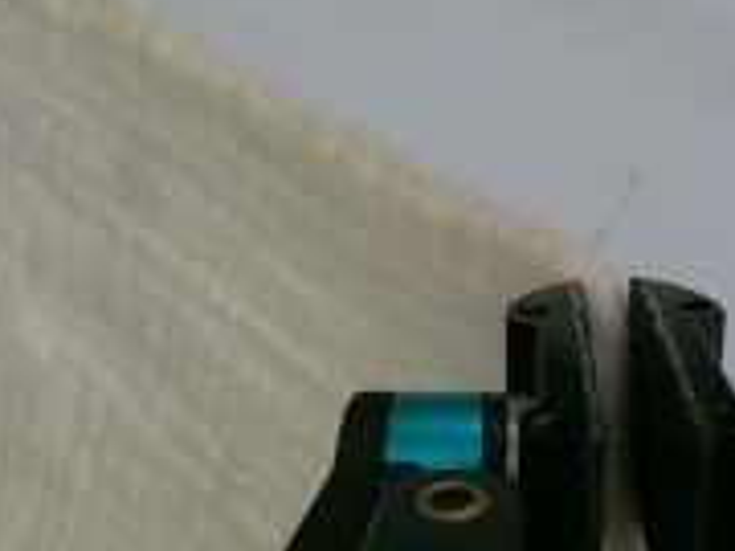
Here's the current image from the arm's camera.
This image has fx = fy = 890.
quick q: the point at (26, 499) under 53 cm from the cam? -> yes
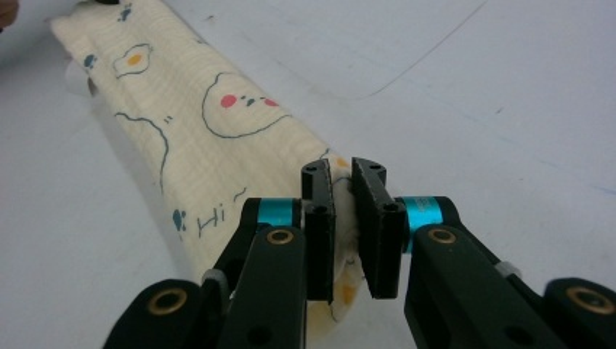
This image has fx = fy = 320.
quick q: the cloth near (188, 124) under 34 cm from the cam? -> yes
